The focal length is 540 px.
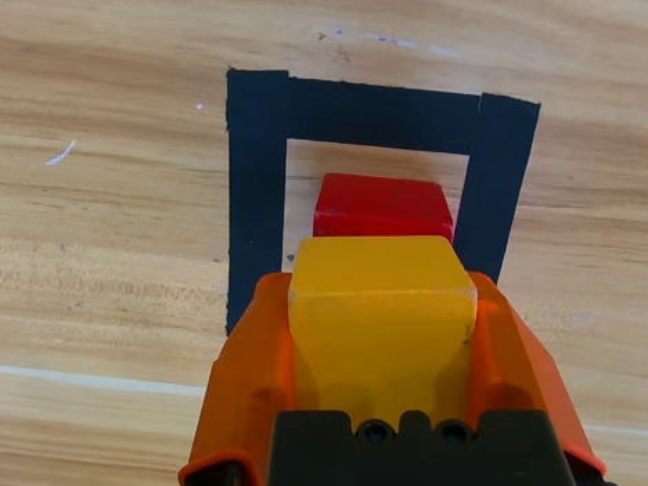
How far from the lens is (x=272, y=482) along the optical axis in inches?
2.83

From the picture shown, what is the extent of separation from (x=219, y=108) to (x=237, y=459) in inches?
4.97

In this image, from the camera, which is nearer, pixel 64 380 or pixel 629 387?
pixel 629 387

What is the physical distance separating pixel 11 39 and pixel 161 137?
0.055 metres

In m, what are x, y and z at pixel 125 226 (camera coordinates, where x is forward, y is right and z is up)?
(0.204, -0.073, 0.006)

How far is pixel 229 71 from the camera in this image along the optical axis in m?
0.179

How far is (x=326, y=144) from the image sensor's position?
18.6cm

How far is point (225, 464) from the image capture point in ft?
0.293

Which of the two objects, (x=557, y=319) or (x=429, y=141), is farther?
(x=557, y=319)

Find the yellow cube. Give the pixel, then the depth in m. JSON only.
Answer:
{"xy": [382, 313], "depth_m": 0.114}

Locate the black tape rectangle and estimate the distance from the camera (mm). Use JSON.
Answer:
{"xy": [255, 154], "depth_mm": 189}

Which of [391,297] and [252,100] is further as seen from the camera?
[252,100]

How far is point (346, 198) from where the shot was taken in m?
0.163

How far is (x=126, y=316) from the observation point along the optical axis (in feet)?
0.721

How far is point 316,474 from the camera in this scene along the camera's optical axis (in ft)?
0.238

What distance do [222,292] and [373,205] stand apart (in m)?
0.081

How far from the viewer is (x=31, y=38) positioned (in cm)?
18.1

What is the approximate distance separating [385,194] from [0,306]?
16.3 cm

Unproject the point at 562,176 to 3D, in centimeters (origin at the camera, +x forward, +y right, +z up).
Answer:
(18.3, 8.2, 2.3)

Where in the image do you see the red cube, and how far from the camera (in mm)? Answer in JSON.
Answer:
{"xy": [382, 208], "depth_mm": 158}
